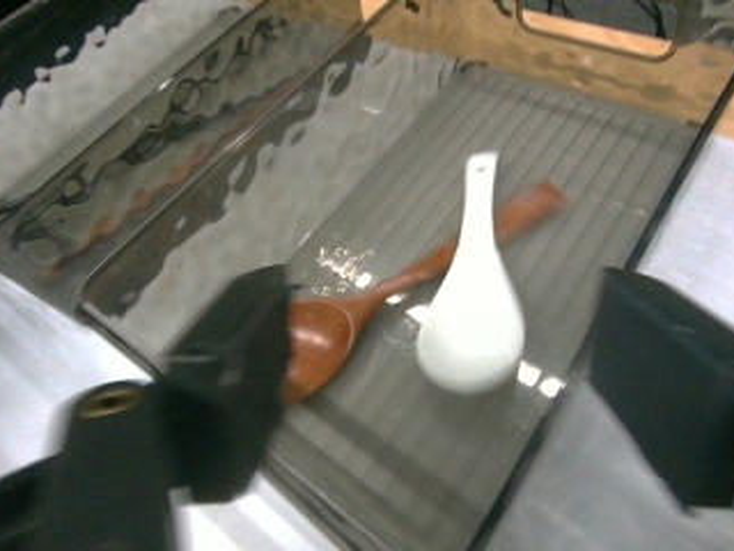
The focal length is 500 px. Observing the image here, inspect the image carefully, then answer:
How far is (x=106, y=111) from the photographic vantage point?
0.37 m

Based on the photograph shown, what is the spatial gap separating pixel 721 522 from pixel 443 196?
0.18m

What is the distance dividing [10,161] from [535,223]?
333 millimetres

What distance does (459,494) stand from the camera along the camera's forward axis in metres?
0.19

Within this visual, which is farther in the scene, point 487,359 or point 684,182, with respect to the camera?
point 684,182

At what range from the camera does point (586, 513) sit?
174 millimetres

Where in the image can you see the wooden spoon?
(365, 315)

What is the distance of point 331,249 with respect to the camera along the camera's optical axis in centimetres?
25.9

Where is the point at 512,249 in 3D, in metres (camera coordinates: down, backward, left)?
(-0.013, -0.236, -0.070)

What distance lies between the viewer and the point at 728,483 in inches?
2.64

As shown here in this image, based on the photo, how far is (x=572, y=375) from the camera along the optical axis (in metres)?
0.20

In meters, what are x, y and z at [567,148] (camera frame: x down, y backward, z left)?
(-0.068, -0.262, -0.108)

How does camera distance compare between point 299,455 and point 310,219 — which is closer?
point 299,455

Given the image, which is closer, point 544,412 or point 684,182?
point 544,412

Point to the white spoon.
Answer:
(473, 304)

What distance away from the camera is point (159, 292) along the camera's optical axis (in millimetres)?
205

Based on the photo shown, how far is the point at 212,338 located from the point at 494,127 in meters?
0.25

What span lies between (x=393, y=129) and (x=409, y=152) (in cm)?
1.6

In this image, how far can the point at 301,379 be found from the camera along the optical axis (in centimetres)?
20.9
